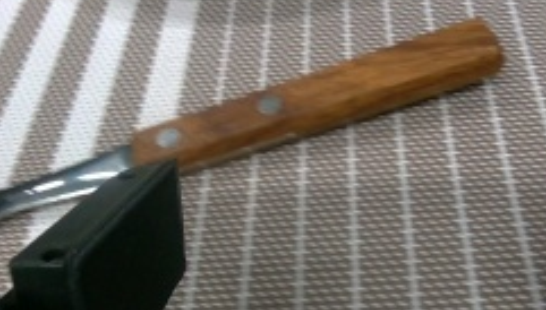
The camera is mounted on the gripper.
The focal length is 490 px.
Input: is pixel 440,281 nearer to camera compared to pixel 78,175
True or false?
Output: True
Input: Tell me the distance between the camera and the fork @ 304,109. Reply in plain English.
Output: Relative to the camera, the fork @ 304,109 sits at a depth of 127 mm.
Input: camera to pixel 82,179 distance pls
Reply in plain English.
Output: Looking through the camera, pixel 82,179 is about 138 mm away.
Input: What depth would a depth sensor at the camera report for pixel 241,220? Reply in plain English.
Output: Pixel 241,220 lies at roughly 124 mm from the camera.
